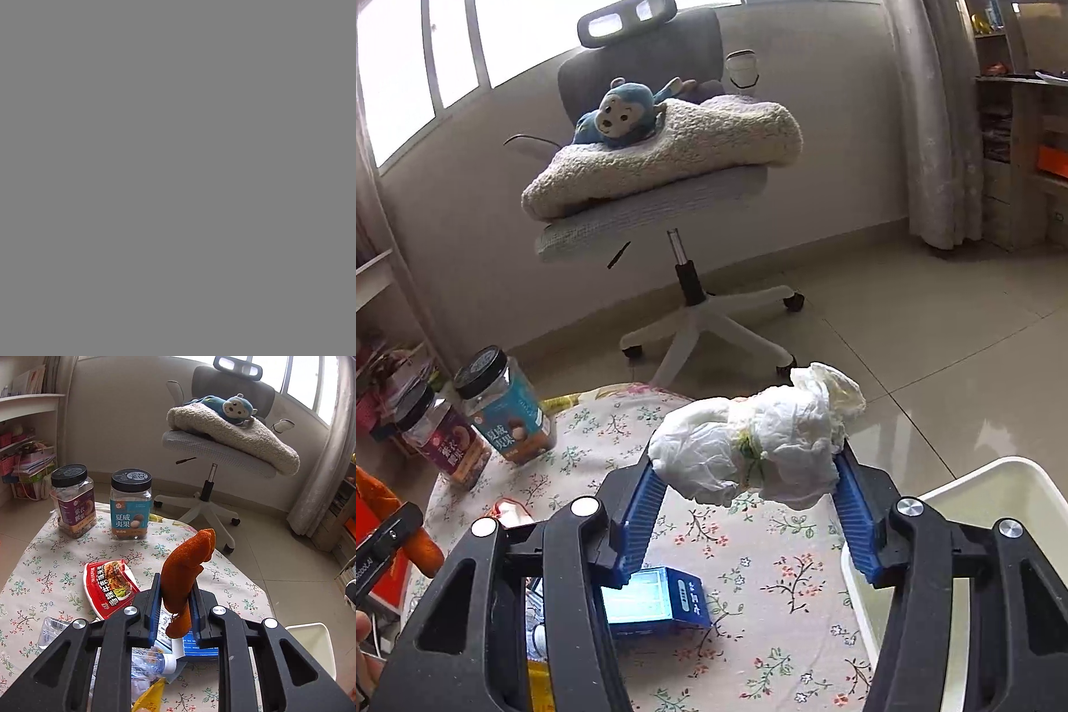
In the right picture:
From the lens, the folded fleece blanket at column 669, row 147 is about 50.9 cm away.
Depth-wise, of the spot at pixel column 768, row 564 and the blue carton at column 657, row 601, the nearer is the blue carton at column 657, row 601.
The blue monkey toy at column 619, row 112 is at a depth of 52.4 cm.
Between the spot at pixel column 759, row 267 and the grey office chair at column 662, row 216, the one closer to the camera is the grey office chair at column 662, row 216.
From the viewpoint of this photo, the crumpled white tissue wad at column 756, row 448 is 9.9 cm away.
